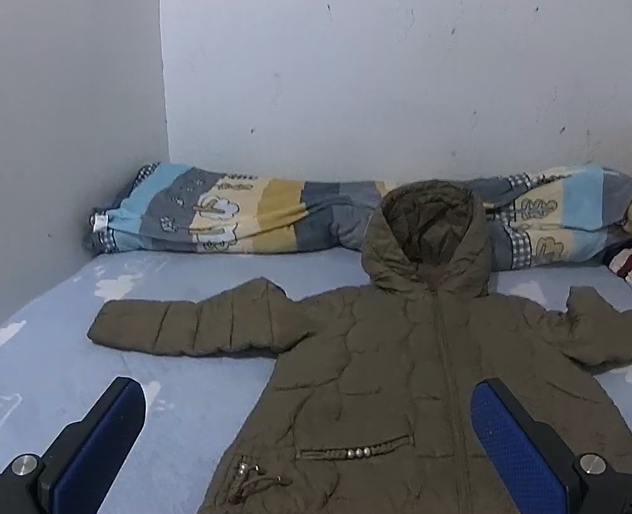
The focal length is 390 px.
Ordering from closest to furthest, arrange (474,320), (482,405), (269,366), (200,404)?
(482,405), (200,404), (269,366), (474,320)

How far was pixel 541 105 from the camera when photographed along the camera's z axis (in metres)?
1.153

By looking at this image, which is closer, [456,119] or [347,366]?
[347,366]

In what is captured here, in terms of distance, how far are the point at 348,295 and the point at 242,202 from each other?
1.532ft

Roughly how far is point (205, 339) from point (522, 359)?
0.521m

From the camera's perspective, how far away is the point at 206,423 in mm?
477

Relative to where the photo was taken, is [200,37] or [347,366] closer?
[347,366]

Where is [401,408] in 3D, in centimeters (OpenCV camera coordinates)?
(11.1, 19.3, 46.1)

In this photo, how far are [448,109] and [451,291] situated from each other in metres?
0.796

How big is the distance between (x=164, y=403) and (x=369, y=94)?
115.7 centimetres

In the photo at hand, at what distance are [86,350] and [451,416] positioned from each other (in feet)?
2.026

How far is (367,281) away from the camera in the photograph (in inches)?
33.80

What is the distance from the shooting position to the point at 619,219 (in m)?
0.797

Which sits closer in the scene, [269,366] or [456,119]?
[269,366]

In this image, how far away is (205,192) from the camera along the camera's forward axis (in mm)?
1100

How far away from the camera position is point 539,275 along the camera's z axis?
2.839 feet

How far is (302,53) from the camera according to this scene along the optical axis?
123.0 cm

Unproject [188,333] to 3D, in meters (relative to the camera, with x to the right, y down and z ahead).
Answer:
(-0.223, 0.132, 0.640)

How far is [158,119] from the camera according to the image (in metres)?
1.338

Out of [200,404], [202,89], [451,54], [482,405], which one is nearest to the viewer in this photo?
[482,405]

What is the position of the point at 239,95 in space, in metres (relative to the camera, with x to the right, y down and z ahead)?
(-0.282, -0.600, 1.326)

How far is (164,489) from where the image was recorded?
0.371 meters

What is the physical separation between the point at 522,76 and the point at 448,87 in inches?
11.35
